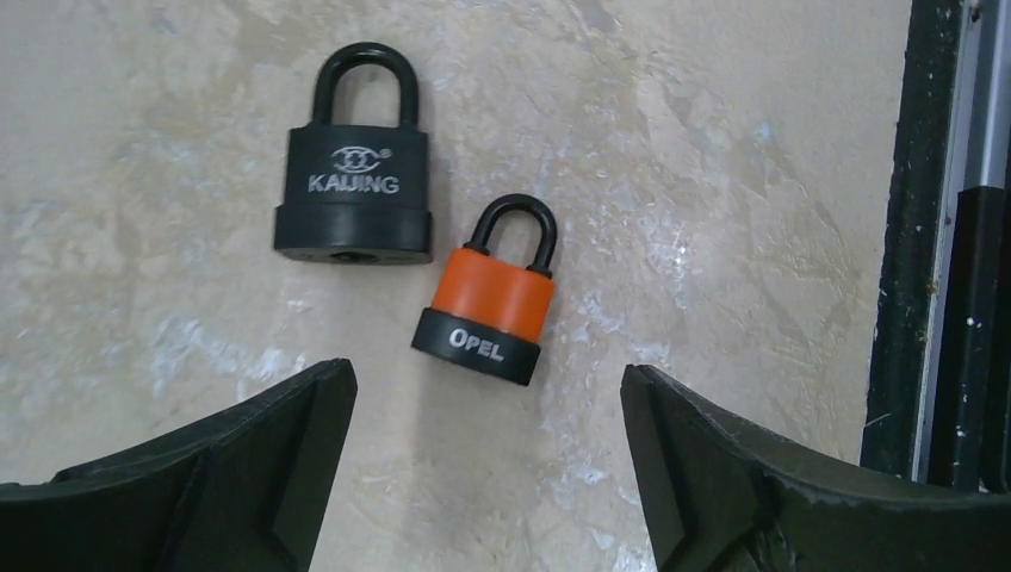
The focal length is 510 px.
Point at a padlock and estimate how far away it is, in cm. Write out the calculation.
Pixel: (352, 219)
Edges: (289, 153), (427, 153)
Apparent size = 427 - 289 = 138 px
Physical size ~ 5.0 cm
Distance = focal length * physical size / apparent size = 510 * 5.0 / 138 = 18.5 cm
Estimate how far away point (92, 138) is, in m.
0.21
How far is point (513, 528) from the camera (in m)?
0.20
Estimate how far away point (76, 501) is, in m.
0.06
